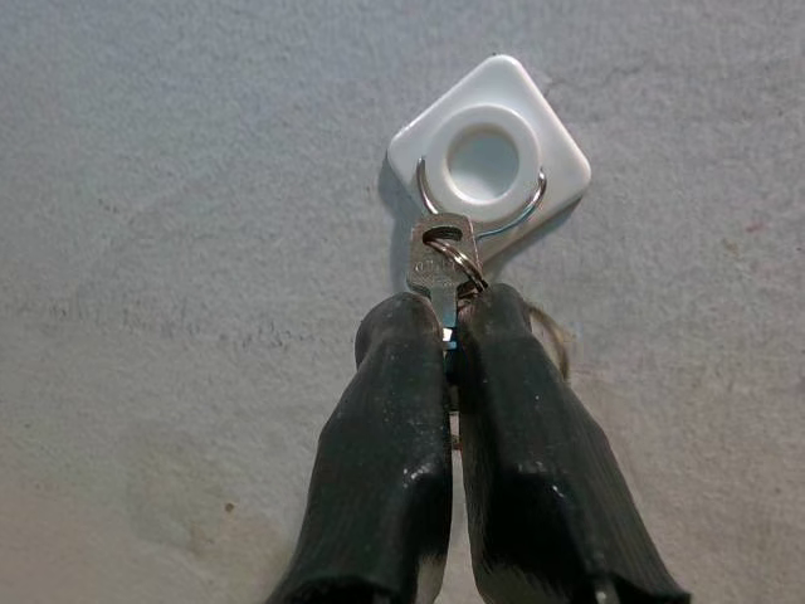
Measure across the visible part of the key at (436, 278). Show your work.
Real size: about 1.6 cm
Edges: (409, 285), (480, 267)
Size in the image = sqrt((480 - 409)^2 + (285 - 267)^2) = 73 px
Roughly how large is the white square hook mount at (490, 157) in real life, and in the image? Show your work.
Real size: about 3.9 cm
Edges: (421, 206), (553, 114)
Size in the image = sqrt((553 - 421)^2 + (206 - 114)^2) = 161 px
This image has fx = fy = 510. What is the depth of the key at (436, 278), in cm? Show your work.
Depth = focal length * real size / size in the image = 510 * 1.6 / 73 = 11.2 cm
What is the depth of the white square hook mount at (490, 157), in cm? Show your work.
Depth = focal length * real size / size in the image = 510 * 3.9 / 161 = 12.4 cm
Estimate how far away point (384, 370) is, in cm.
7.0
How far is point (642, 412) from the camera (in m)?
0.13
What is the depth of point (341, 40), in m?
0.14
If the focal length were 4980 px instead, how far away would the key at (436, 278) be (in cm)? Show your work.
Depth = focal length * real size / size in the image = 4980 * 1.6 / 73 = 109.2 cm
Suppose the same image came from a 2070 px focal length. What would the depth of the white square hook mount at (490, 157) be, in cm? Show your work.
Depth = focal length * real size / size in the image = 2070 * 3.9 / 161 = 50.1 cm
